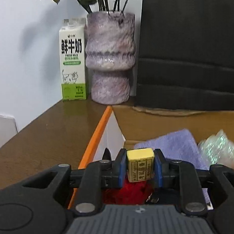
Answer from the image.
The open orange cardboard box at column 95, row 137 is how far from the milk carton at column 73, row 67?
Around 34.2 centimetres

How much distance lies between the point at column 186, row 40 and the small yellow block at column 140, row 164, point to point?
Around 36.3 centimetres

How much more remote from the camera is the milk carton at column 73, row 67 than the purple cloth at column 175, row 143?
Around 22.2 centimetres

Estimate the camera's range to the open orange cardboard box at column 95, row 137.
Around 21.5 centimetres

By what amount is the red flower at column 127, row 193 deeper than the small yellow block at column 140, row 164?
Around 2.4 centimetres

